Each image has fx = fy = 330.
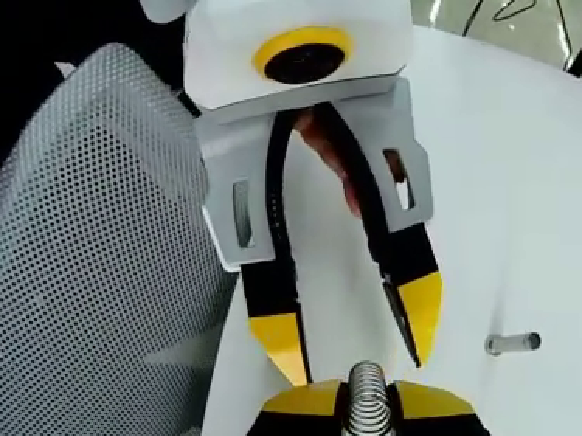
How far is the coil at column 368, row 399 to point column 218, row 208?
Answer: about 0.090m
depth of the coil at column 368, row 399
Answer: about 0.099m
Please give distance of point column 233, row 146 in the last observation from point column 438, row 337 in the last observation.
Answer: about 0.191m
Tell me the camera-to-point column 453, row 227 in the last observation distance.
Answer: about 0.246m
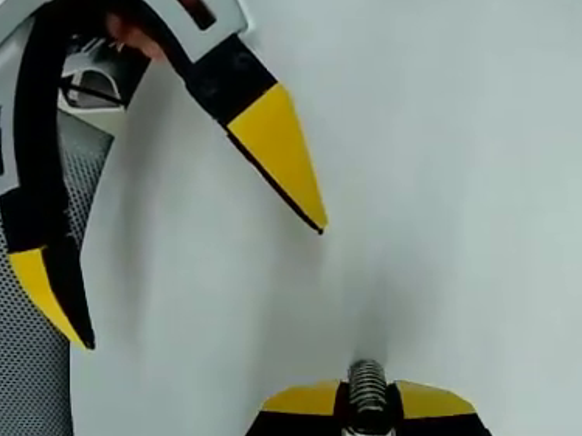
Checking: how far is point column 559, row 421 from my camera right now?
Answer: about 0.102m
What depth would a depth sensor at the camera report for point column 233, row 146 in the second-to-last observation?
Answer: about 0.124m
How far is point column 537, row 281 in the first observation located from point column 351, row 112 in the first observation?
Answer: about 0.224m
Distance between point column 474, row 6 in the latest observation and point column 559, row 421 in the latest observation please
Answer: about 0.283m
